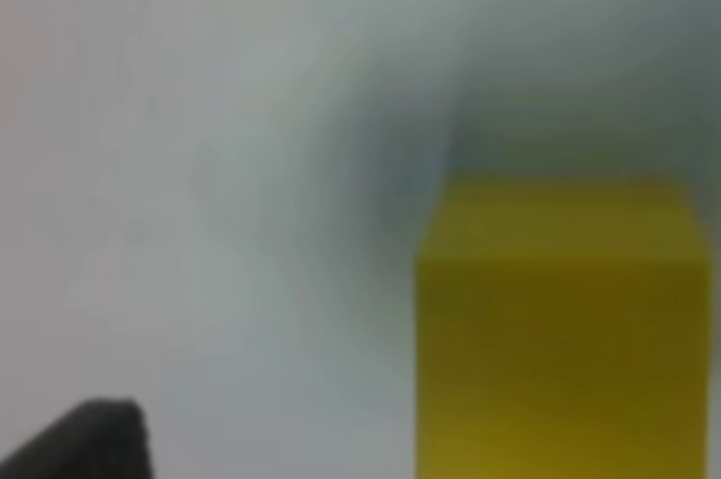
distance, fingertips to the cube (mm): 28
